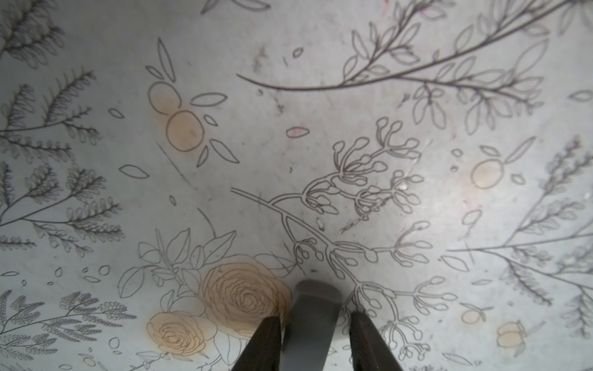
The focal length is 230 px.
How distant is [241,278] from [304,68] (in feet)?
0.241

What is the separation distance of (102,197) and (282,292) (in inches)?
2.85

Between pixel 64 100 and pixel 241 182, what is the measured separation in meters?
0.058

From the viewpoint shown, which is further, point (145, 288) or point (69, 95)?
point (145, 288)

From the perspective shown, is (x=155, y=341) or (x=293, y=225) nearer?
(x=293, y=225)

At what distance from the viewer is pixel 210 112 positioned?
7.1 cm

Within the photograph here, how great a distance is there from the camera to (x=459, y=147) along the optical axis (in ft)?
0.211

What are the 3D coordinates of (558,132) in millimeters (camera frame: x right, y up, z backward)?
(72, 14, -59)

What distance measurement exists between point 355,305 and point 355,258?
0.82 inches

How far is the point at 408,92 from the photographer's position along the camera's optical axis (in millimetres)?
62

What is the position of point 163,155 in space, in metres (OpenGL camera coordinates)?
(-0.043, 0.009, -0.078)

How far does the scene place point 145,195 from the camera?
8.4 centimetres

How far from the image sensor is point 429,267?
78mm

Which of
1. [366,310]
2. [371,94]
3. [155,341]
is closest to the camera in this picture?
[371,94]

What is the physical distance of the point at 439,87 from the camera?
0.060 metres

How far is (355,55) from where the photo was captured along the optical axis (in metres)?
0.061

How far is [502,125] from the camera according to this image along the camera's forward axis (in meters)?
0.061

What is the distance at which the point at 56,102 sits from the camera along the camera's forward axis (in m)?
0.077

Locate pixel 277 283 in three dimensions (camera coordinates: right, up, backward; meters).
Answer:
(-0.007, -0.036, -0.090)

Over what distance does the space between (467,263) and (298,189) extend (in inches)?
2.52

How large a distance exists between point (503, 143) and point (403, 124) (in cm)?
2.9

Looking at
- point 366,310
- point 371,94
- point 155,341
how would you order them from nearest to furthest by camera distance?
point 371,94, point 366,310, point 155,341

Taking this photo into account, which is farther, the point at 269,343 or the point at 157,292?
the point at 157,292
